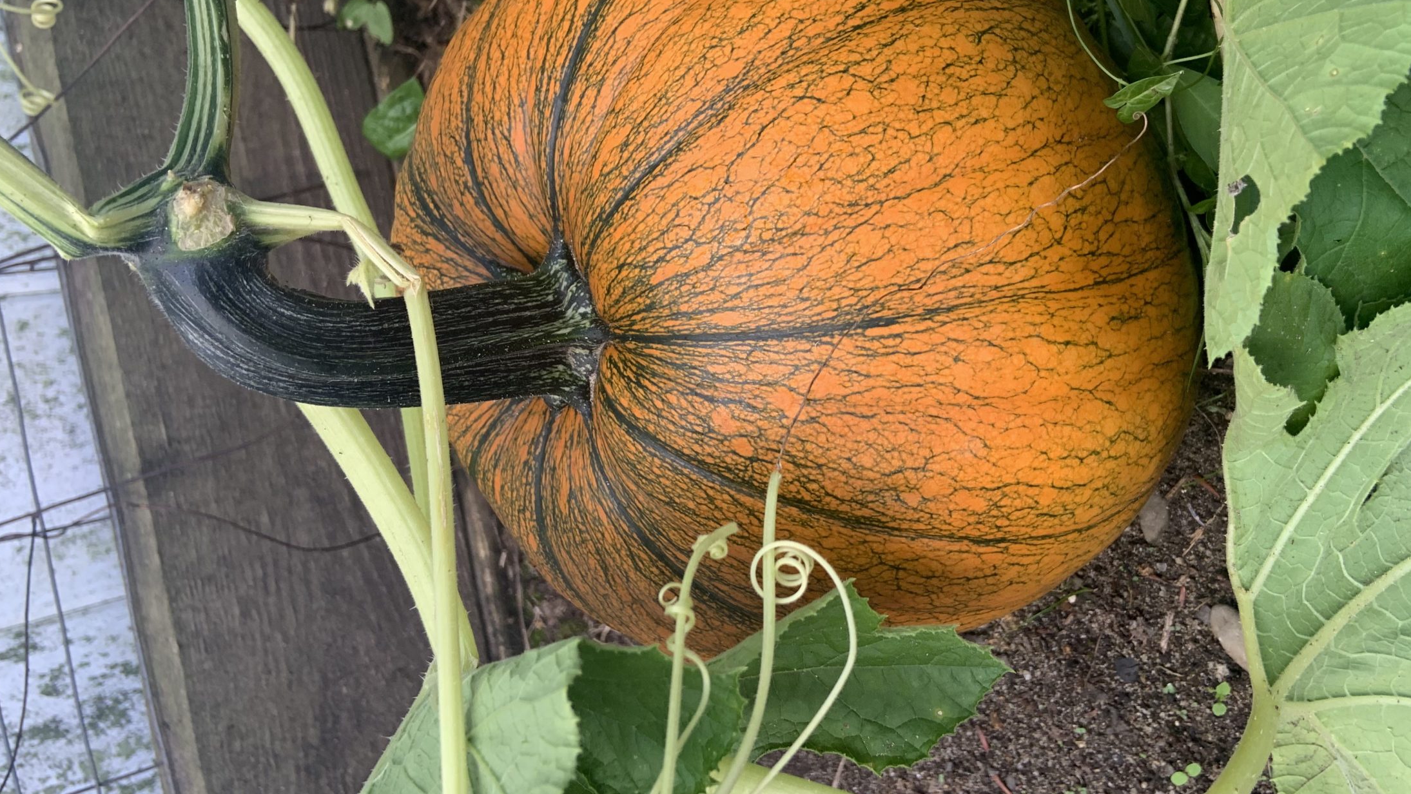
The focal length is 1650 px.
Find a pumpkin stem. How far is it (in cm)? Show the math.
Position in the image: (376, 336)
Endpoints: (159, 306), (597, 352)
Size in pixels = sqrt((597 - 159)**2 + (352 - 306)**2) = 440 px
Physical size ~ 15.1 cm
Distance from the camera = focal length * physical size / size in pixels = 1650 * 15.1 / 440 = 56.6 cm
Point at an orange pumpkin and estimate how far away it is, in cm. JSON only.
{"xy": [809, 251], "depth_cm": 55.5}
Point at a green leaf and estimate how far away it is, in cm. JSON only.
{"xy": [1295, 100], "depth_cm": 46.8}
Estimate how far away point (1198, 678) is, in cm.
71.7
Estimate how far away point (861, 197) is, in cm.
55.2
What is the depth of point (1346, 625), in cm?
56.0
